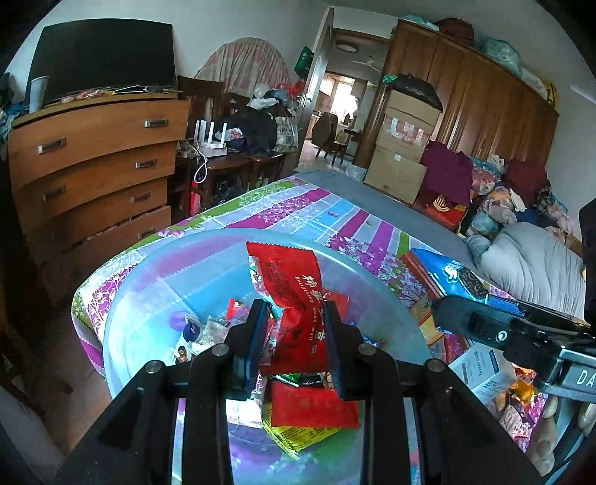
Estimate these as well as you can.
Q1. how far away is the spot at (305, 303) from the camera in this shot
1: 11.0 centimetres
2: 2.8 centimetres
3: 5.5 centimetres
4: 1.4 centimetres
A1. 1

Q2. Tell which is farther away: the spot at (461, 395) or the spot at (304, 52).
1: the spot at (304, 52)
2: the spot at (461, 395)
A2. 1

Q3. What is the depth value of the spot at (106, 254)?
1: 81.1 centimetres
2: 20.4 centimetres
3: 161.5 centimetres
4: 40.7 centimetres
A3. 1

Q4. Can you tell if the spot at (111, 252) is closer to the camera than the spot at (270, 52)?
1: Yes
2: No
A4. 1

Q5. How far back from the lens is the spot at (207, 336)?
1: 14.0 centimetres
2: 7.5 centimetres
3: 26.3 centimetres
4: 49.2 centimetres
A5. 3

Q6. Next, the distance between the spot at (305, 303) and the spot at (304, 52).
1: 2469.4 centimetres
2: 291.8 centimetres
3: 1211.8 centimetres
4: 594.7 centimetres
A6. 2

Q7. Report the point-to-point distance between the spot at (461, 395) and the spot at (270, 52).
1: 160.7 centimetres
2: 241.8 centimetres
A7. 2

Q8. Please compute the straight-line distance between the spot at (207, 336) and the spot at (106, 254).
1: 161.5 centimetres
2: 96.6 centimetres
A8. 2

